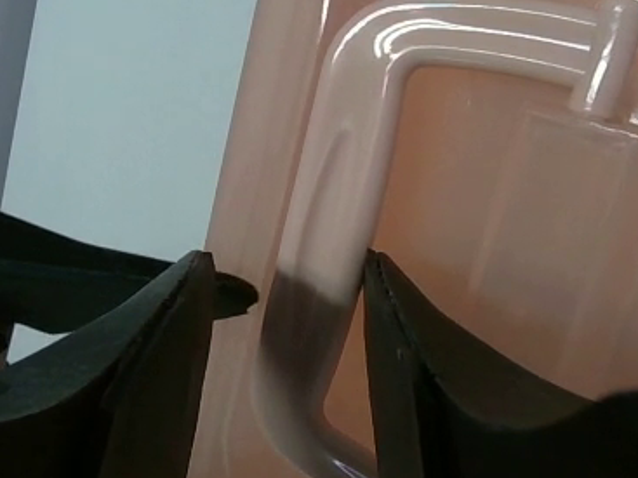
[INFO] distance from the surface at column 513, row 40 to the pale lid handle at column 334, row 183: 4.7 centimeters
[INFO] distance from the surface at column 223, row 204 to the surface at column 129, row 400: 41.3 centimeters
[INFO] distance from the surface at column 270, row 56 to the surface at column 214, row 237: 13.7 centimeters
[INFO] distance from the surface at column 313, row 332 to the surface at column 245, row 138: 33.3 centimeters
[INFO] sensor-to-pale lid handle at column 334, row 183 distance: 14.9 centimeters
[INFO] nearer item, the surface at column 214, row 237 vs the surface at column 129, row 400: The surface at column 129, row 400
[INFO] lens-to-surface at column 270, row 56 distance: 45.2 centimeters
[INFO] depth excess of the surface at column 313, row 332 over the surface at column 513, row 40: 2.4 centimeters
